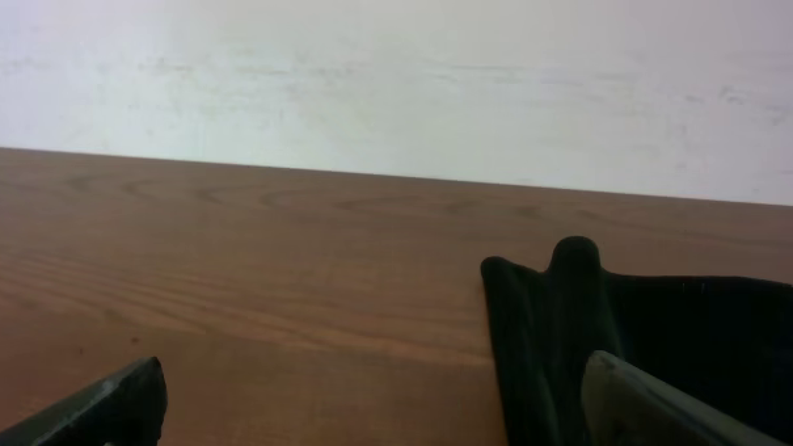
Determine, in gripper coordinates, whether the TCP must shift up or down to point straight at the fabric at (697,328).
Down
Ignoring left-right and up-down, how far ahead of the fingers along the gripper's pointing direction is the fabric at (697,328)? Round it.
About 21 centimeters
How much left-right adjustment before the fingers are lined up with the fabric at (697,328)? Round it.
Right 26 centimeters
